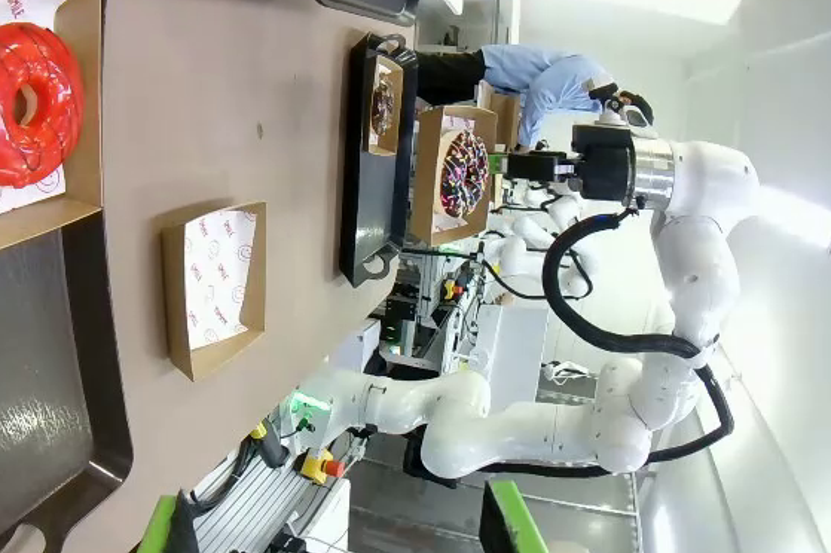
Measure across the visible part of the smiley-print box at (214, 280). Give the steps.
Real size ≈ 15.8 cm
Edges: (214, 207), (214, 370)
Size in the image = 370 - 207 = 163 px
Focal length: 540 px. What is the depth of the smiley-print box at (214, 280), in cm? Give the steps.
Depth = focal length · real size / size in the image = 540 · 15.8 / 163 = 52.3 cm
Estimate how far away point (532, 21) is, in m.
3.622
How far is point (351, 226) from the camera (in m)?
0.798
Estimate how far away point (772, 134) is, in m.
2.666
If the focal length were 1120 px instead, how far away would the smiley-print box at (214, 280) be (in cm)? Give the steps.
Depth = focal length · real size / size in the image = 1120 · 15.8 / 163 = 108.6 cm
